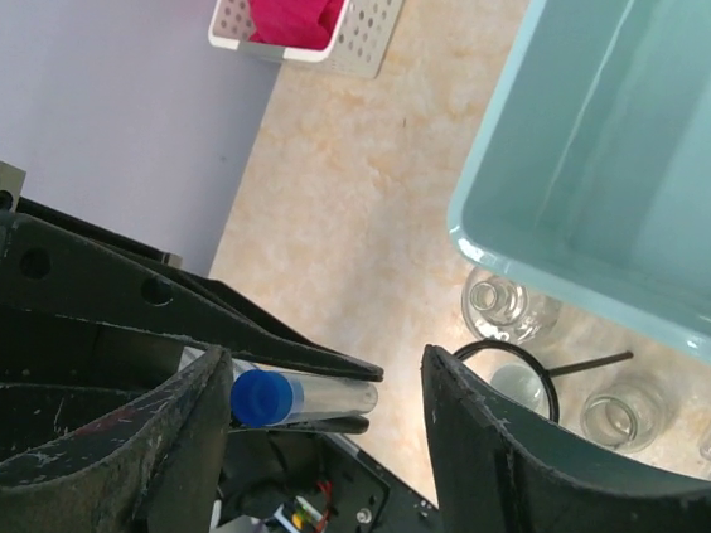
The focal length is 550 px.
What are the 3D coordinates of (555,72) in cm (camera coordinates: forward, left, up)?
(36.5, -13.2, 12.8)

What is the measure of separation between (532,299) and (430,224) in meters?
0.126

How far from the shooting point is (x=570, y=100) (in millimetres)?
394

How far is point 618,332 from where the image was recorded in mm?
417

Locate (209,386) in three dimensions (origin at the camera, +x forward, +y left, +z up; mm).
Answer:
(117, 32, -26)

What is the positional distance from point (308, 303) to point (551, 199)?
288 mm

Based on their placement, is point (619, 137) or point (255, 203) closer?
point (619, 137)

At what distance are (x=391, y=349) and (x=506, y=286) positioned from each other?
15.2 centimetres

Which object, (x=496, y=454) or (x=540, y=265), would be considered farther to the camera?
(x=540, y=265)

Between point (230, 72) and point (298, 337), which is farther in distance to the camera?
point (230, 72)

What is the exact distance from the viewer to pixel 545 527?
0.063 meters

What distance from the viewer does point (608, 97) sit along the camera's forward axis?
426mm

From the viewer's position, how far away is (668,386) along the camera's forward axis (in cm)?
39.3

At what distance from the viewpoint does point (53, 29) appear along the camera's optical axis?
536 millimetres

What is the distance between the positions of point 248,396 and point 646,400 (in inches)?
13.93

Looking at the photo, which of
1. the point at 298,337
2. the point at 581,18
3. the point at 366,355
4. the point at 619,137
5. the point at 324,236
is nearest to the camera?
the point at 298,337

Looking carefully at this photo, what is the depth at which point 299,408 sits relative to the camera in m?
0.162

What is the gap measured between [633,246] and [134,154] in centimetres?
53.9

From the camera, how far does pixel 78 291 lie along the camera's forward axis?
0.134 meters

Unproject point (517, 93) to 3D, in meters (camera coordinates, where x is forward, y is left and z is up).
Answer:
(0.341, -0.100, 0.106)

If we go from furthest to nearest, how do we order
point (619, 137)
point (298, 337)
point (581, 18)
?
point (619, 137)
point (581, 18)
point (298, 337)

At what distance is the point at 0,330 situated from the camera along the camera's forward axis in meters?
0.132

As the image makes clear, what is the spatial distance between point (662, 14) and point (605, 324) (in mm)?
239
